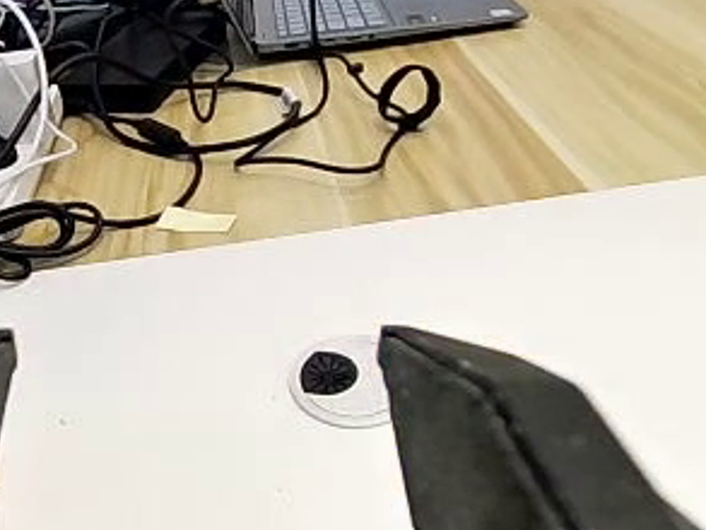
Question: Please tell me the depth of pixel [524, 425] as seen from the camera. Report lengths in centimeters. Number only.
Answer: 7.1

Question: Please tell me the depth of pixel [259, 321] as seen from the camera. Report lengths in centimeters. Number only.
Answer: 37.3

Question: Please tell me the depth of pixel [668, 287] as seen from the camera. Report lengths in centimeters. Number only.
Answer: 39.0

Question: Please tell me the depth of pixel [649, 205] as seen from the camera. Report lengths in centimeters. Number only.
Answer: 45.0

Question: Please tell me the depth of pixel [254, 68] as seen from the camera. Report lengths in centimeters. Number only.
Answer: 67.4

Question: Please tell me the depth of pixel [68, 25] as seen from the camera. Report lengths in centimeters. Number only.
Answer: 66.4

